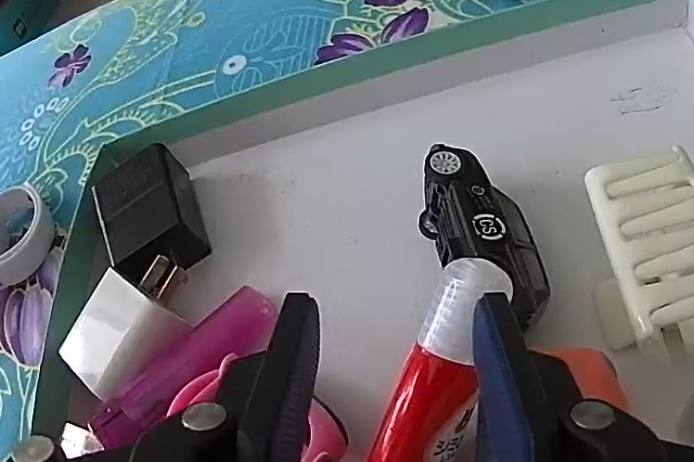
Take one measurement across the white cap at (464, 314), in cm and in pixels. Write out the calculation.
Actual size ≈ 2.6 cm
Endpoints: (448, 359), (485, 260)
Size in the image = √((485 - 448)² + (359 - 260)²) = 106 px
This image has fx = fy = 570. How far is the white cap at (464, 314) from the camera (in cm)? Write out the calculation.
Depth = focal length × actual size / size in the image = 570 × 2.6 / 106 = 14.0 cm
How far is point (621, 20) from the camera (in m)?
0.230
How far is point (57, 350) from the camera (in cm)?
19.1
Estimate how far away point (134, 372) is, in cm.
17.5
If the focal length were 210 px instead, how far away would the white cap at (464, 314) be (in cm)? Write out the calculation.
Depth = focal length × actual size / size in the image = 210 × 2.6 / 106 = 5.2 cm
